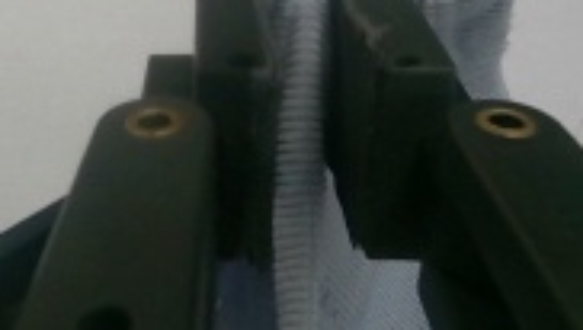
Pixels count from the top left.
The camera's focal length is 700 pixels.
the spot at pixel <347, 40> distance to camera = 10 centimetres.
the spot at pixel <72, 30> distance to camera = 18 centimetres.
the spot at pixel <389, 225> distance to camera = 9 centimetres.
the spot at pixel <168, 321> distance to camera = 6 centimetres.
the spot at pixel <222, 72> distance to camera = 8 centimetres.
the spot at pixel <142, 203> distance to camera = 7 centimetres.
